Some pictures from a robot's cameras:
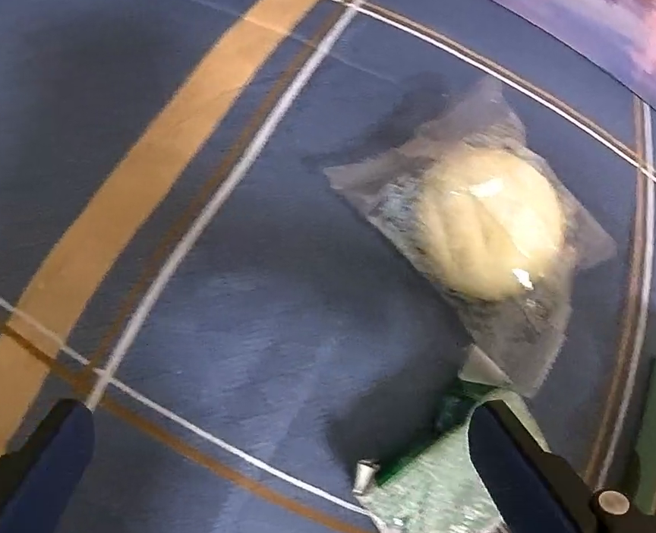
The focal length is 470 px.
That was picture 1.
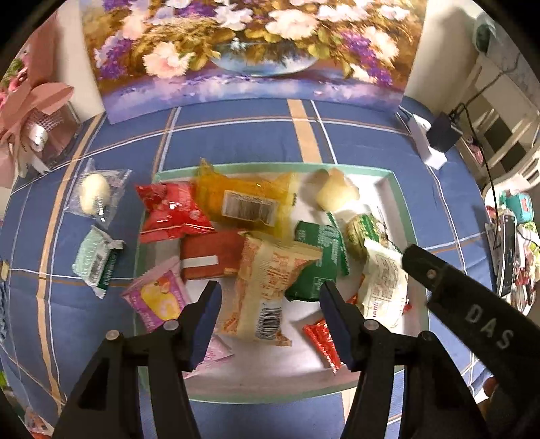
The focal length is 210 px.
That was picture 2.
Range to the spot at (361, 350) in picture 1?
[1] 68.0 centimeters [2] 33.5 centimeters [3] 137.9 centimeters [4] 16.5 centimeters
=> 4
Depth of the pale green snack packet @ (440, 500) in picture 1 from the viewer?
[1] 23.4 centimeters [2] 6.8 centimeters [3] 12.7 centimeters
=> 3
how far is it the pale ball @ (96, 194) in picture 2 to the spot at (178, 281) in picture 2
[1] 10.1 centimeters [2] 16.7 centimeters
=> 2
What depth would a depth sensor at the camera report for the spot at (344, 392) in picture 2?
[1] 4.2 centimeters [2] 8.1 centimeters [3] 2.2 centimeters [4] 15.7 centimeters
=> 4
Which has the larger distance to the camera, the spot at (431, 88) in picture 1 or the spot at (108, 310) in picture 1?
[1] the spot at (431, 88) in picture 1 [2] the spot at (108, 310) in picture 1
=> 1
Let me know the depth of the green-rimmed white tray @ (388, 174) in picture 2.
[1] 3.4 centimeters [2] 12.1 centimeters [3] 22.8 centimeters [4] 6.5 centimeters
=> 3
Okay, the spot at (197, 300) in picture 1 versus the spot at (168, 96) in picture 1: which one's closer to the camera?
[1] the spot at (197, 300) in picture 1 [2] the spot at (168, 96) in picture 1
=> 1
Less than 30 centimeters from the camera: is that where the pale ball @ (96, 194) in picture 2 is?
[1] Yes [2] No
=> 1
